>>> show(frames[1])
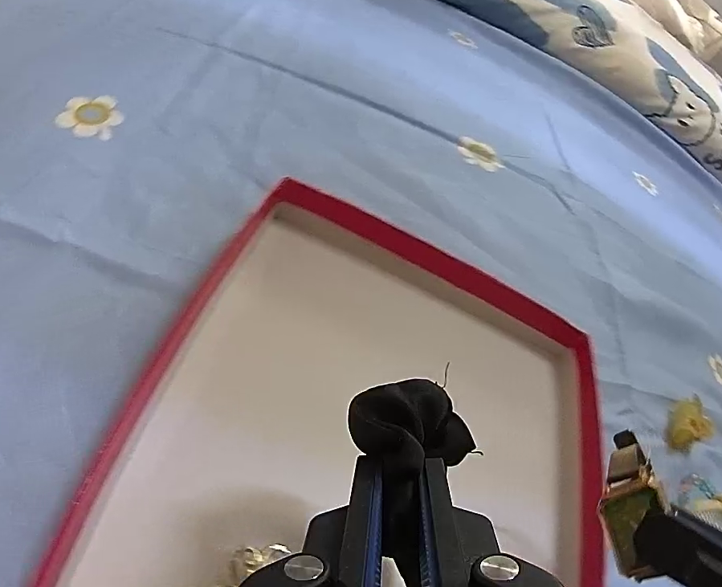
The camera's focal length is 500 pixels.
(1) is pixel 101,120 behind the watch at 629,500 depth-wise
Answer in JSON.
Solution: {"answer": true}
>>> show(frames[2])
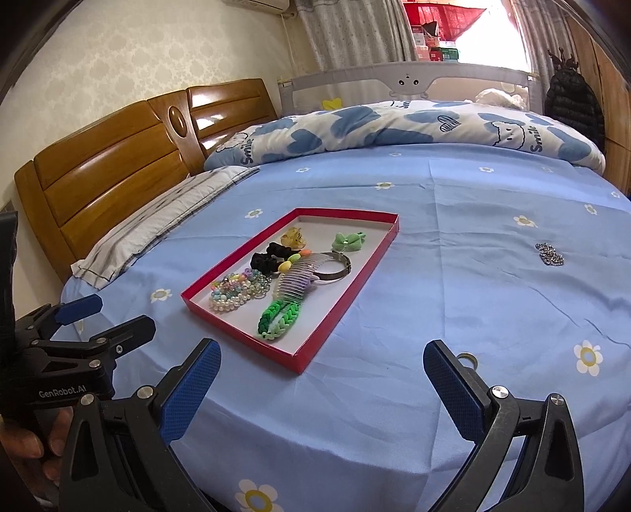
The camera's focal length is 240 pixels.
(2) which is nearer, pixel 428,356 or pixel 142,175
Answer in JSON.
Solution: {"answer": "pixel 428,356"}
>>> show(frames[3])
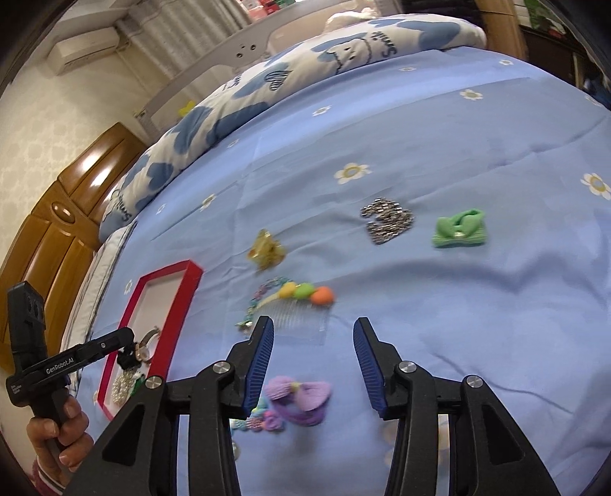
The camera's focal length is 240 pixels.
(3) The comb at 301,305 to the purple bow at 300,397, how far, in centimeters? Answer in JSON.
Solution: {"answer_cm": 8.2}
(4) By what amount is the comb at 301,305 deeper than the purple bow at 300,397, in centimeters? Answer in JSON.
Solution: {"answer_cm": 6.3}
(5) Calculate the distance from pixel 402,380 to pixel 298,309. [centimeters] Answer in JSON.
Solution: {"answer_cm": 14.3}
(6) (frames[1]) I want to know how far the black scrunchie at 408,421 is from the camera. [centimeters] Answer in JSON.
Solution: {"answer_cm": 12.3}
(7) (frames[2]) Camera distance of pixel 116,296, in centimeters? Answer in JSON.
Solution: {"answer_cm": 38.4}
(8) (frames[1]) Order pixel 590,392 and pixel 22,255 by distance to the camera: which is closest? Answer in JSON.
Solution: {"answer": "pixel 22,255"}
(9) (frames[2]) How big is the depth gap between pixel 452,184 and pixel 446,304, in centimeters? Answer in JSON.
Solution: {"answer_cm": 24.3}
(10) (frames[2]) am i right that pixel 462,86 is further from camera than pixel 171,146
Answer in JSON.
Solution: {"answer": true}
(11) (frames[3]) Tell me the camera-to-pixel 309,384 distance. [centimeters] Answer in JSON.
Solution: {"answer_cm": 14.7}
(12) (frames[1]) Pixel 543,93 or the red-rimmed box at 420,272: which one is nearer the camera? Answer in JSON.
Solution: {"answer": "red-rimmed box at 420,272"}
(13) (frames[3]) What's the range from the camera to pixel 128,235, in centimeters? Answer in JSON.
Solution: {"answer_cm": 77.0}
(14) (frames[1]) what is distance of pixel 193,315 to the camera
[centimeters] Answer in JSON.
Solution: {"answer_cm": 20.1}
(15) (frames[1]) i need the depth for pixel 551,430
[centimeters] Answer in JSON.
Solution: {"answer_cm": 26.2}
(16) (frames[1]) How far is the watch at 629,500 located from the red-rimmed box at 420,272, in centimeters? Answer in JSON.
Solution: {"answer_cm": 18.1}
